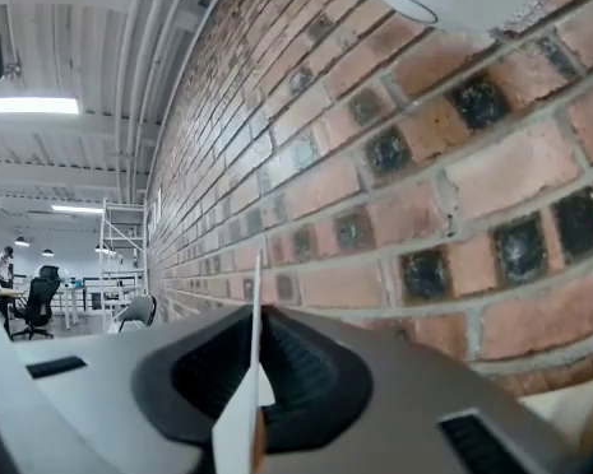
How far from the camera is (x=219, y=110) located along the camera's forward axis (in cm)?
44.9

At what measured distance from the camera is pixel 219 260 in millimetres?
455

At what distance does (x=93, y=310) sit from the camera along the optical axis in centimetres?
318.2

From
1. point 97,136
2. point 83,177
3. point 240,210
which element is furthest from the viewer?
point 83,177

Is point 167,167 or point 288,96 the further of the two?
point 167,167

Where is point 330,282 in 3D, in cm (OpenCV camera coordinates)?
(4.2, 5.5, 23.8)

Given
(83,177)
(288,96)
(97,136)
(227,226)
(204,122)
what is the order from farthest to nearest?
1. (83,177)
2. (97,136)
3. (204,122)
4. (227,226)
5. (288,96)

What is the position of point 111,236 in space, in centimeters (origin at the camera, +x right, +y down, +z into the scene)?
(-220.7, 8.0, 169.0)

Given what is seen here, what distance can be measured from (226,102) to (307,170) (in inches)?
14.95

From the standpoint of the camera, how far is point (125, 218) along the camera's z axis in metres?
2.266

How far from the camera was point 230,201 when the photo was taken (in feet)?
1.338

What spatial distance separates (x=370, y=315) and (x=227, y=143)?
17.81 inches

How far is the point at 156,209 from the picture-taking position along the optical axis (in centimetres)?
142.1

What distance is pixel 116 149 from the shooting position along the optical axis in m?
1.608

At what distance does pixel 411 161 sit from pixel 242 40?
562mm

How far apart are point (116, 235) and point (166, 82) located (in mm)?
2134

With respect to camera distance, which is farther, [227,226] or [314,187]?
[227,226]

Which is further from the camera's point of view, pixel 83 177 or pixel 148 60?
pixel 83 177

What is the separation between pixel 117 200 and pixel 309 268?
473.4cm

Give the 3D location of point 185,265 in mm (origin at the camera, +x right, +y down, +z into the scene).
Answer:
(-438, 128, 695)

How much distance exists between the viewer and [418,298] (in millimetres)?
170

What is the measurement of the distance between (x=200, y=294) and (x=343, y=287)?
1.680 feet

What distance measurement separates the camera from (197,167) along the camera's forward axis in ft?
1.909
